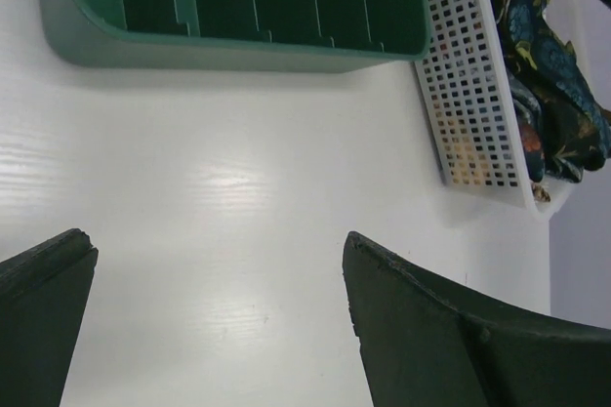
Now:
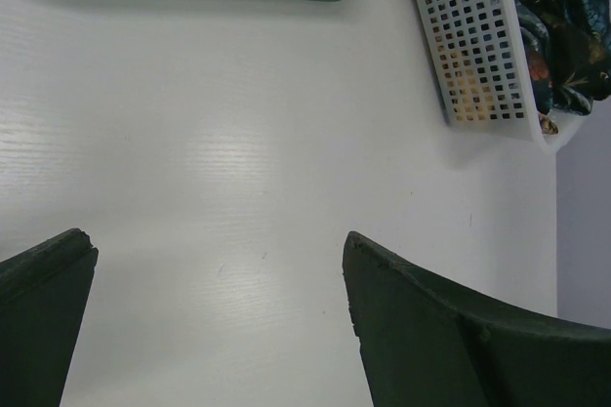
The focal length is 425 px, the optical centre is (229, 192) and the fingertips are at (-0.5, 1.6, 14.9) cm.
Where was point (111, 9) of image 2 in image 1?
[132, 88]
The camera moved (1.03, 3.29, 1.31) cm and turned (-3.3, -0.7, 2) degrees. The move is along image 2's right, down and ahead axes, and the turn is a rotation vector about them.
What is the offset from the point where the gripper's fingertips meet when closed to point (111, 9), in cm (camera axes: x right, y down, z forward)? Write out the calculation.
Match in image 1: (132, 88)
Lens distortion: small
Without the rotation = (132, 88) rotated by (3.3, 0.7, -2) degrees = (132, 65)
Disparity in y = 65 - 9 = 56 px
Pixels from centre = 65 - 192 = -127 px
Depth = (focal length * move down - pixels from centre * move ahead) / disparity = (425 * 3.29 - (-127) * 1.31) / 56 = (1398.25 - (-166.37)) / 56 = 1564.62 / 56 = 27.9 cm
Right of the camera = (x - centre x) * depth / focal length = (111 - 229) * 27.9 / 425 = -7.7 cm
Down from the camera = (y - centre y) * depth / focal length = (9 - 192) * 27.9 / 425 = -12.0 cm
From the fingertips = (right, down, depth) - fingertips = (-7.7, -12.0, 27.9) - (-0.5, 1.6, 14.9) = (-7.2, -13.6, 13.0) cm
If I closed now, would that point be between the fingertips? no
